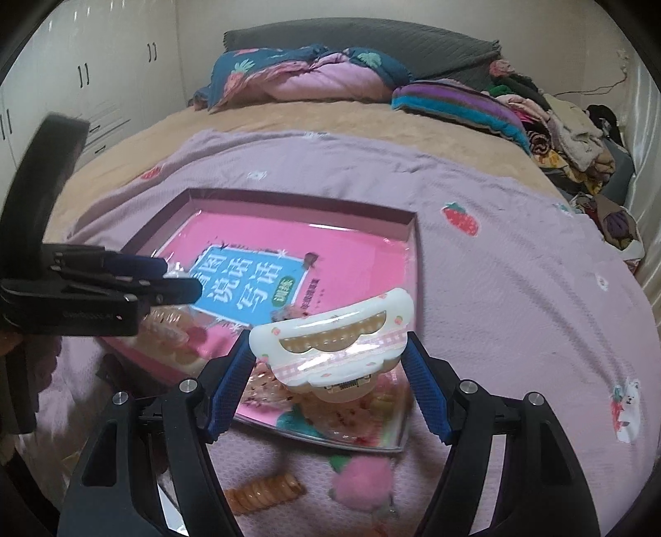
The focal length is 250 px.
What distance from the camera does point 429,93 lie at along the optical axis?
2.535 ft

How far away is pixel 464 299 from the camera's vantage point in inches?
8.40

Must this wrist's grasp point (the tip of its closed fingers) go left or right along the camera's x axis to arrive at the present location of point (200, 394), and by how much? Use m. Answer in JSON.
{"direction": "left", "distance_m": 0.042}

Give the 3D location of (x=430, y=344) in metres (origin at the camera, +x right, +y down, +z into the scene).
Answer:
(0.082, 0.059, 0.186)

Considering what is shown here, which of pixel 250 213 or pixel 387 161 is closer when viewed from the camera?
pixel 250 213

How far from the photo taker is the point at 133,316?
3.54 inches

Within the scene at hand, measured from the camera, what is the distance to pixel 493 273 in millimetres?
234

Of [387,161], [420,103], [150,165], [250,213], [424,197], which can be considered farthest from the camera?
[420,103]

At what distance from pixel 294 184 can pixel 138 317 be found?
29.9 cm

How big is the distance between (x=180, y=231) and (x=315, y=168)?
0.757 feet

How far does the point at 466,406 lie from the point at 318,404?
92 mm

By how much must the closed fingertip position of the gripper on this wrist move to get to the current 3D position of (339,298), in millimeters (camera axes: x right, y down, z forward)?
(8, -13, 90)

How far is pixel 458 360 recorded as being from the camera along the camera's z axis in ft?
0.570

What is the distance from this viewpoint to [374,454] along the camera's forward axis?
0.108m

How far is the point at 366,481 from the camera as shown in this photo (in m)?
0.097

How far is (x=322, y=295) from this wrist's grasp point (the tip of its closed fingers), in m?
0.093

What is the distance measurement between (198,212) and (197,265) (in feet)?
0.366

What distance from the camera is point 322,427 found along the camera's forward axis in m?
0.121

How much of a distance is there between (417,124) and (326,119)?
0.297m

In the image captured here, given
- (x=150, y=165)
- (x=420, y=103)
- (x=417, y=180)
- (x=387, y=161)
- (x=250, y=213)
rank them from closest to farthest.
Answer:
(x=250, y=213)
(x=417, y=180)
(x=387, y=161)
(x=150, y=165)
(x=420, y=103)

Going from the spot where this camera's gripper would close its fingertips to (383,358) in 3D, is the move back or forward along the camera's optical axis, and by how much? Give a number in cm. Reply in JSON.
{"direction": "back", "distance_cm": 3.1}

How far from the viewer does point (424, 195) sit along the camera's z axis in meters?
0.341

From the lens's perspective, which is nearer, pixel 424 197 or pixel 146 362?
pixel 146 362

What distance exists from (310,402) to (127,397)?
10.1 centimetres

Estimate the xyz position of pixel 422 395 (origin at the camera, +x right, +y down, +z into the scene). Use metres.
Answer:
(0.034, 0.046, 0.081)

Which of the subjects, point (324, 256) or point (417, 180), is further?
point (417, 180)

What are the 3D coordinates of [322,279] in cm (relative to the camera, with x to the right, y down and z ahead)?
(-0.6, 0.8, 23.4)
